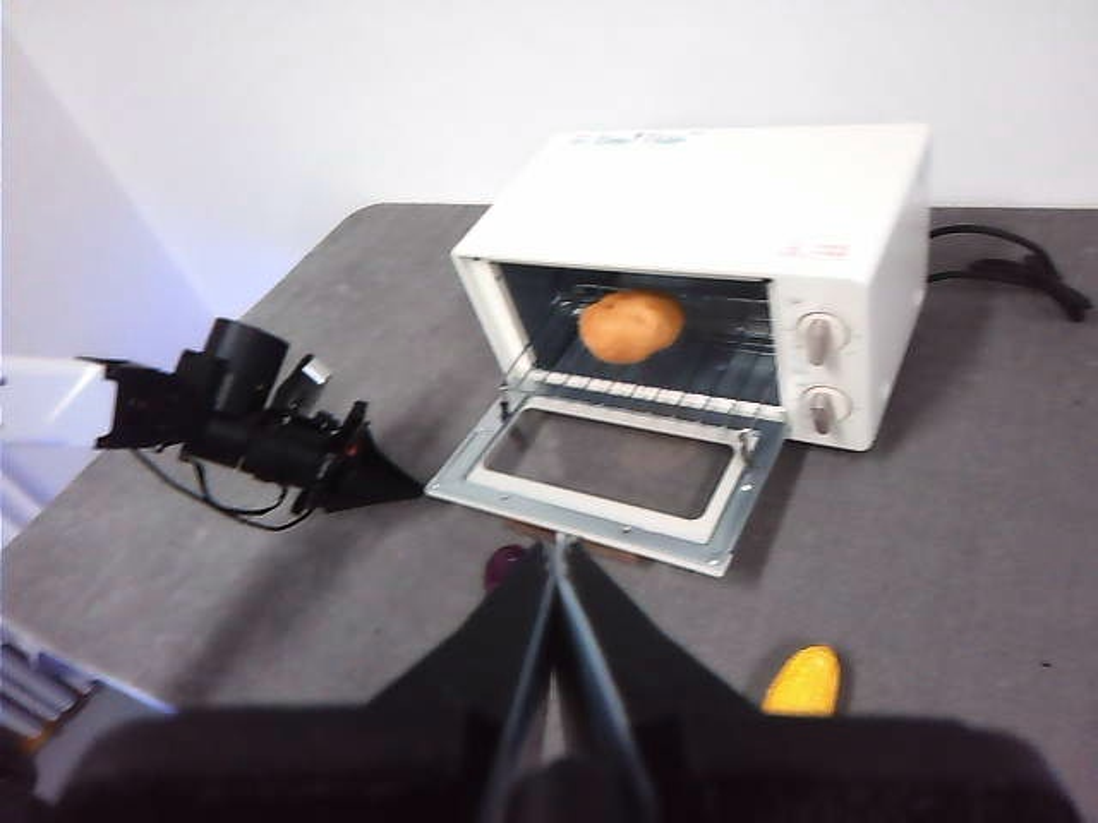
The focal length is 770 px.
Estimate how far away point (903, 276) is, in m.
0.620
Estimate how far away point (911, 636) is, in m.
0.547
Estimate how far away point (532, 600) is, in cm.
10.5
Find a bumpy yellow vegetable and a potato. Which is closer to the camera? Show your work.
Bumpy yellow vegetable: pixel (803, 681), depth ~ 50.7 cm
Potato: pixel (632, 324), depth ~ 66.1 cm
Comparison: 50.7 < 66.1
Closer: bumpy yellow vegetable
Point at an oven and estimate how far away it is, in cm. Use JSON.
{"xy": [721, 180], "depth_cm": 64.2}
